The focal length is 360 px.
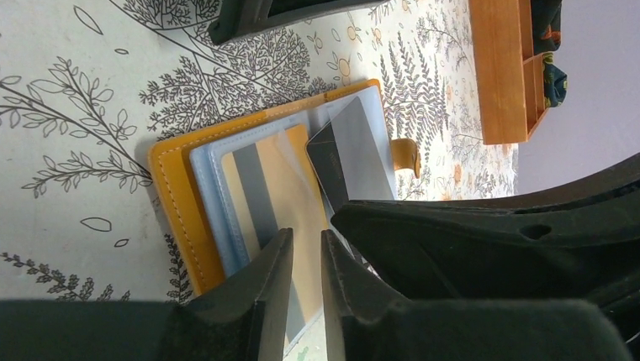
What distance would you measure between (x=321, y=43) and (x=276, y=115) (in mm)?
59

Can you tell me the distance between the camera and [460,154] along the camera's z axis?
37.7cm

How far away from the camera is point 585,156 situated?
60.7cm

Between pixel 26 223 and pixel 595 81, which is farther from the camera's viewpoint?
pixel 595 81

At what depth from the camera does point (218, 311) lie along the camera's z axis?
6.8 cm

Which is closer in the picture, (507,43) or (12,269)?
(12,269)

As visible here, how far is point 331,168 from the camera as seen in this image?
0.180 meters

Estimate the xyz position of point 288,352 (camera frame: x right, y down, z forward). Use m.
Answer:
(-0.015, 0.078, 0.161)

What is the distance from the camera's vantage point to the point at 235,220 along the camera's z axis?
130mm

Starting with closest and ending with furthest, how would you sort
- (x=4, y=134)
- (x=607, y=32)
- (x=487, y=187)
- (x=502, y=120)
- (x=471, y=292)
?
1. (x=4, y=134)
2. (x=471, y=292)
3. (x=502, y=120)
4. (x=487, y=187)
5. (x=607, y=32)

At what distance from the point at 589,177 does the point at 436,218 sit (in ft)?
0.198

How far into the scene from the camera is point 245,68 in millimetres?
151

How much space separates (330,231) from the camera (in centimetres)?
14.1

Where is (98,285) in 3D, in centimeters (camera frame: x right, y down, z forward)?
(-6.5, 3.1, 10.4)

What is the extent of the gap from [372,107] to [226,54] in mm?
100

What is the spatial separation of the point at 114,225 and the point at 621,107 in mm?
733

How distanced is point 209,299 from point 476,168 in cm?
40.7

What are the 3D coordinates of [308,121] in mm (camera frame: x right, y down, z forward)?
(-6, -28, 171)

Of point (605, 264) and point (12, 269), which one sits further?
point (605, 264)

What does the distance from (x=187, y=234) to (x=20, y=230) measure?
4.4 cm

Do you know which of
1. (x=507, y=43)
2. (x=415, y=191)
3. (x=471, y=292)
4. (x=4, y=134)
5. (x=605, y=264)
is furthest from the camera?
(x=507, y=43)

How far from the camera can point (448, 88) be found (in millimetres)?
351

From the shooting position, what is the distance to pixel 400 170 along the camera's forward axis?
24.3cm
